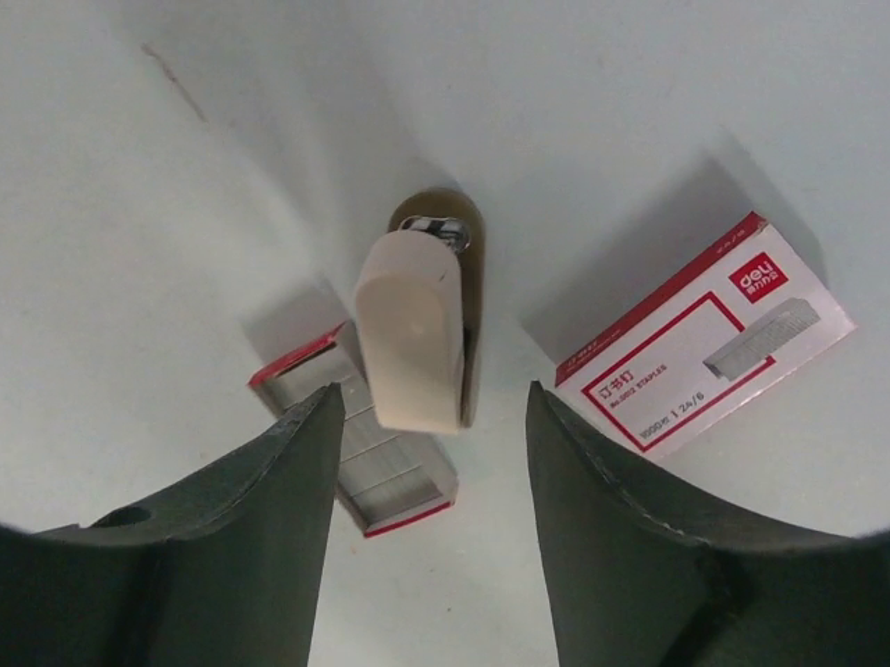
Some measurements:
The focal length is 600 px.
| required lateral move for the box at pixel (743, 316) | right |
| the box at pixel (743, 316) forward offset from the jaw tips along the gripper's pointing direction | 0.02 metres |
